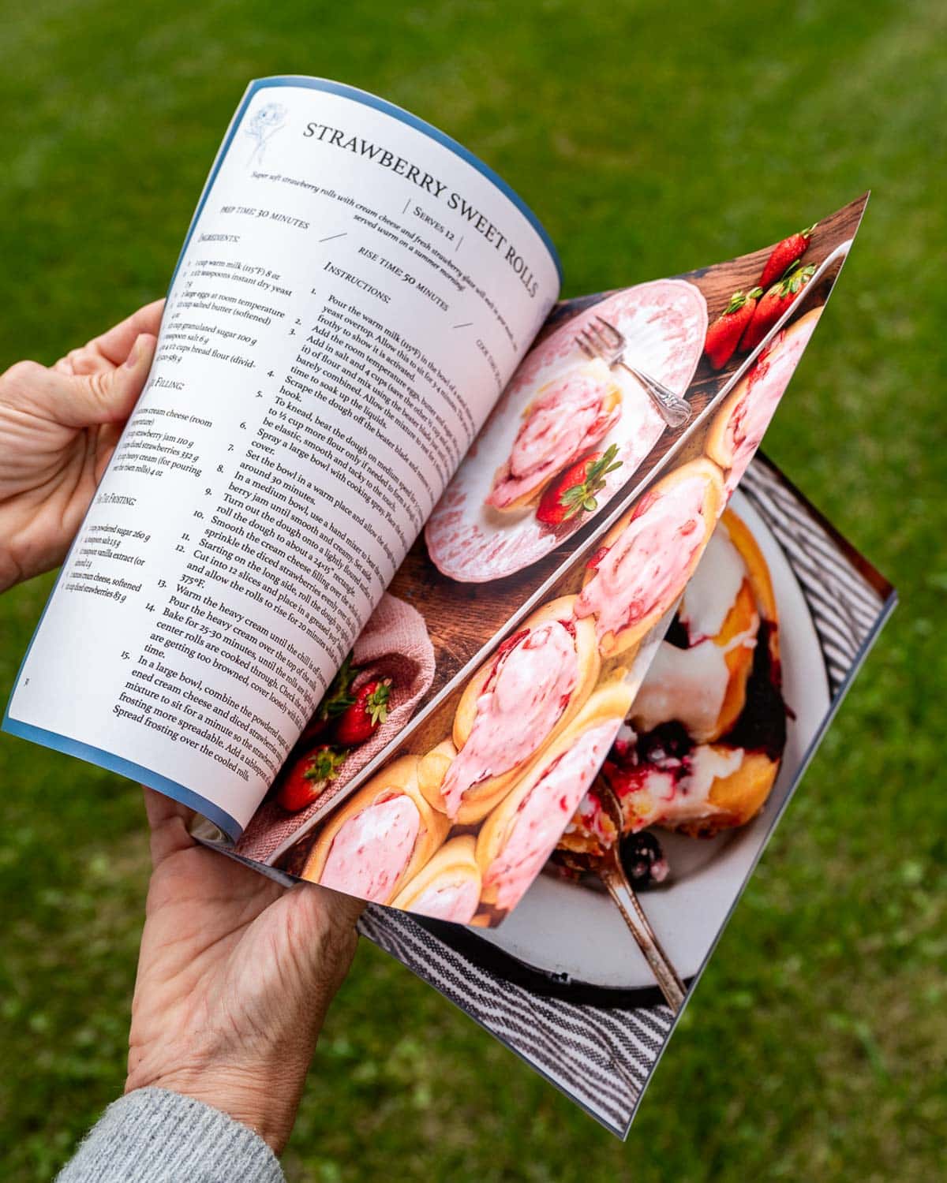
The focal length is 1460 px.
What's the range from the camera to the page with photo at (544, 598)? Approximately 468 mm
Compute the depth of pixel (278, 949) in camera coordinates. Approximately 503 mm
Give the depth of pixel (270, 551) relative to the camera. Approximately 455 mm
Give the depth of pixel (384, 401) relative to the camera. Approximately 469 mm
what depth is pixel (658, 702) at Approximately 515 mm
